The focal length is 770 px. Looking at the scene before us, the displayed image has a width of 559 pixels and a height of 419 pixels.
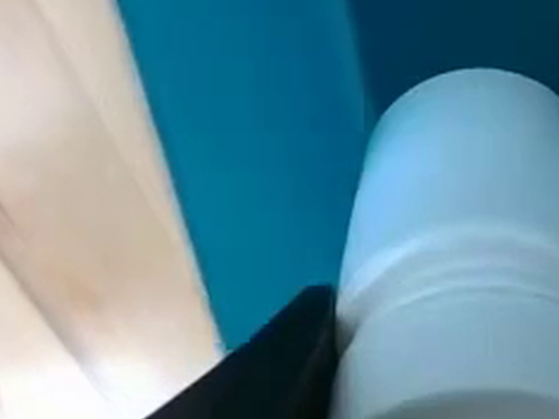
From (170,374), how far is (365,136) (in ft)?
0.333

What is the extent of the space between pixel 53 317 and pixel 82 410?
0.034 metres

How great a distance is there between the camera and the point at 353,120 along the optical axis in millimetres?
168

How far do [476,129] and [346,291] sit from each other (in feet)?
0.100

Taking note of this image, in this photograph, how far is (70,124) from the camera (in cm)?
20.3

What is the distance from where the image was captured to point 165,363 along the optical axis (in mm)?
230

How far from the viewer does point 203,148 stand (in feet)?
0.392

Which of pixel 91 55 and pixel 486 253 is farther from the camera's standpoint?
pixel 91 55

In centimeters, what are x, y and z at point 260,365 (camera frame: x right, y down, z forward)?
(-0.2, 1.6, 8.2)

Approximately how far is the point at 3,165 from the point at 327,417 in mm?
156

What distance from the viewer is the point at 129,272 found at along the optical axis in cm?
21.9

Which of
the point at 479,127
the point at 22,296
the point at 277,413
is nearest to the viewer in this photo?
the point at 277,413

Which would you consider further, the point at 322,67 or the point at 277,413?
the point at 322,67

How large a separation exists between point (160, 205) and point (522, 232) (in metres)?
0.133

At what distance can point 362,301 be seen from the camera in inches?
3.56

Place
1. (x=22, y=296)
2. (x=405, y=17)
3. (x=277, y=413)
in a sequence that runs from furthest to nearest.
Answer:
(x=22, y=296)
(x=405, y=17)
(x=277, y=413)

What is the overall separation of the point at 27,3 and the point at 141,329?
9.2 cm

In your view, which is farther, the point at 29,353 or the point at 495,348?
the point at 29,353

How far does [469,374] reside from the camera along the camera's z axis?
7.1cm

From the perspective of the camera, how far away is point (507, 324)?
0.076 meters

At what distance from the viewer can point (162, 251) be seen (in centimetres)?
21.1

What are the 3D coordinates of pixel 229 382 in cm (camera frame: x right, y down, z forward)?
(-0.5, 1.7, 7.8)

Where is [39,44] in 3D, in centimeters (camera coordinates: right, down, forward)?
(-5.6, -4.0, 19.5)
